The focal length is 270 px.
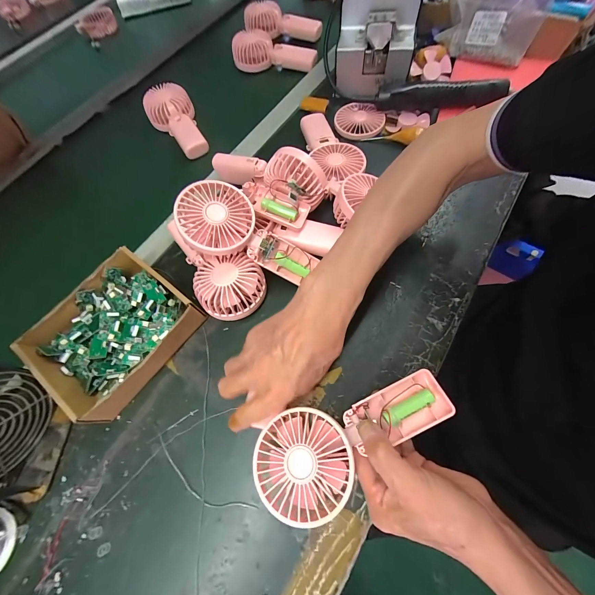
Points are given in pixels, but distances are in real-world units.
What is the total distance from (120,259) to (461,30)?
673 mm

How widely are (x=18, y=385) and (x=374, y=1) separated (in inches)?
27.11

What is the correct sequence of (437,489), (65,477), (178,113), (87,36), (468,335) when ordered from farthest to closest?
1. (87,36)
2. (178,113)
3. (468,335)
4. (65,477)
5. (437,489)

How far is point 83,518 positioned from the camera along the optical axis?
27.6cm

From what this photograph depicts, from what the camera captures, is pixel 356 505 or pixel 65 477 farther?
pixel 65 477

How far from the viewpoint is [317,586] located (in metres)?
0.24

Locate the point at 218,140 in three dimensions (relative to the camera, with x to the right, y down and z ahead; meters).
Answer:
(-0.215, -0.430, 0.733)

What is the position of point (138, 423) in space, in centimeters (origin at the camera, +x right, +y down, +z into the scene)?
(-18.4, 14.7, 31.1)

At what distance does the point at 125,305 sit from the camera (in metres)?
0.35

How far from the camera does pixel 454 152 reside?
0.821ft

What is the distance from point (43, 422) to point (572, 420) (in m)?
0.54

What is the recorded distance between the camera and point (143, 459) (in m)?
0.29

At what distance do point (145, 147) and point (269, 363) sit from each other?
742 mm

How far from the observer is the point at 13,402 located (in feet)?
0.91

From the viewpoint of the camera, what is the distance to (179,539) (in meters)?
0.27

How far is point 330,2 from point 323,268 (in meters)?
0.81

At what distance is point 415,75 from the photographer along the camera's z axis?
471mm

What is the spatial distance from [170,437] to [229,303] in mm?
164

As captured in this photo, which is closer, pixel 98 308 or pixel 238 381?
pixel 238 381

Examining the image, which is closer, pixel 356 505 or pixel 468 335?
pixel 356 505

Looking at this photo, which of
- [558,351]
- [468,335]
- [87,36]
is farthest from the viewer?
[87,36]

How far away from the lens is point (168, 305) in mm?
350

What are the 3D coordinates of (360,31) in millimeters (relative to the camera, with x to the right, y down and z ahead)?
(100, -425, 427)
